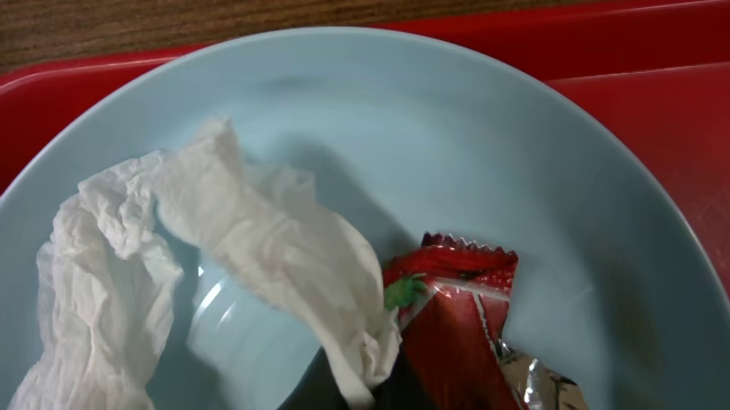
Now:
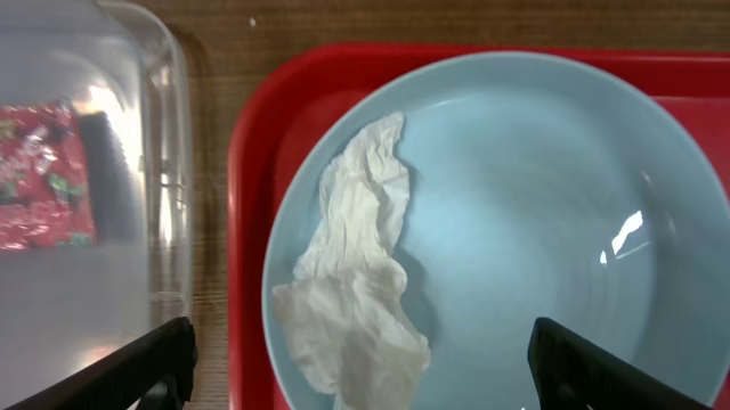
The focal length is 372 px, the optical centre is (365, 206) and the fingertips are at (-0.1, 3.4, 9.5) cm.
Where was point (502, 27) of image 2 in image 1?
[311, 14]
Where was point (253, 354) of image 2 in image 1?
out of view
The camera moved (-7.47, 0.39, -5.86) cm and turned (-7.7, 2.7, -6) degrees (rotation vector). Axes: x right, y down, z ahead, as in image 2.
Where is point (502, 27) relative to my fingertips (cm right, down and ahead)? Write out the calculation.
Same point in image 1: (311, 14)
Lens distortion: small
Corrected for the turn = (311, 14) rotated by (7.7, -2.7, 6) degrees = (313, -62)
Shift in x = 313 − 502 = -189 px
Pixels from centre = 313 − 365 = -52 px
Depth = (focal length × move right − pixels from centre × move ahead) ÷ shift = (372 × (-7.47) − (-52) × (-5.86)) ÷ (-189) = (-2778.84 − 304.72) ÷ (-189) = -3083.56 ÷ (-189) = 16.3 cm
Right of the camera = (x − centre x) × depth ÷ focal length = (502 − 365) × 16.3 ÷ 372 = 6.0 cm
Down from the camera = (y − centre y) × depth ÷ focal length = (27 − 206) × 16.3 ÷ 372 = -7.8 cm
From the fingertips = (right, down, depth) − fingertips = (6.0, -7.8, 16.3) − (-0.1, 3.4, 9.5) = (6.1, -11.2, 6.8) cm
Would closing now pinch that exact spot? no
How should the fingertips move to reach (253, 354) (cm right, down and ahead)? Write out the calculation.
Same point in image 1: out of view, so can't triangulate
Estimated depth ≈ 15.4 cm
Right of the camera = (x − centre x) × depth ÷ focal length = (253 − 365) × 15.4 ÷ 372 = -4.6 cm
Down from the camera = (y − centre y) × depth ÷ focal length = (354 − 206) × 15.4 ÷ 372 = 6.1 cm
From the fingertips = (right, down, depth) − fingertips = (-4.6, 6.1, 15.4) − (-0.1, 3.4, 9.5) = (-4.5, 2.7, 5.9) cm
Would closing now pinch that exact spot? no
